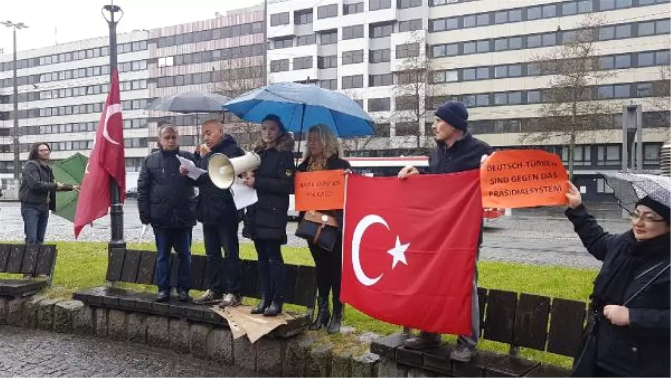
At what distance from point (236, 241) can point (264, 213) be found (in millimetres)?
809

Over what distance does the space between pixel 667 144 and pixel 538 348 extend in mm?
5248

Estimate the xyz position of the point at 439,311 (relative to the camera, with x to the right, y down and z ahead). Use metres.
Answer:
(0.78, 0.92, 4.65)

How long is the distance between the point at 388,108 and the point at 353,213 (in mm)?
59793

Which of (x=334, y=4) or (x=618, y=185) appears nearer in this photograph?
(x=618, y=185)

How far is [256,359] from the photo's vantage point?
5.98 metres

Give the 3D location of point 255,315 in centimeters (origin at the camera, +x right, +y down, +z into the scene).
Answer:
(-77, 122, 601)

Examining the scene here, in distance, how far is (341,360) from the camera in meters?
5.40

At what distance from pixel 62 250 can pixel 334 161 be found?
27.6ft

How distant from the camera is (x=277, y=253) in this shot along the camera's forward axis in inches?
236

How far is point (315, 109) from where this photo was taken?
6.63 meters

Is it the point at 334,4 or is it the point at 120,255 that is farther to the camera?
the point at 334,4

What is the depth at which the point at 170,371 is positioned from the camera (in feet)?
19.7

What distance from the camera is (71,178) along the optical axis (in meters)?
11.0

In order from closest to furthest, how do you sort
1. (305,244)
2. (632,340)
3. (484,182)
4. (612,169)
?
(632,340) < (484,182) < (305,244) < (612,169)

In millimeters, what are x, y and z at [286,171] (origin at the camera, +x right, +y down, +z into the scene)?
(-467, -161, 5852)

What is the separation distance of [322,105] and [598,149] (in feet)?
184

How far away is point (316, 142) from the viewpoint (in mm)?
5840

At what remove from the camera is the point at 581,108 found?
1900 inches

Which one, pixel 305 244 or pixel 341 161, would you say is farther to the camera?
pixel 305 244

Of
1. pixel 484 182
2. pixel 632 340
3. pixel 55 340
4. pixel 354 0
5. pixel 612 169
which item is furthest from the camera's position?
pixel 354 0

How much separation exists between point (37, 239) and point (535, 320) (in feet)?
27.5

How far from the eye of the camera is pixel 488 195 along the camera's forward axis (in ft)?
14.4
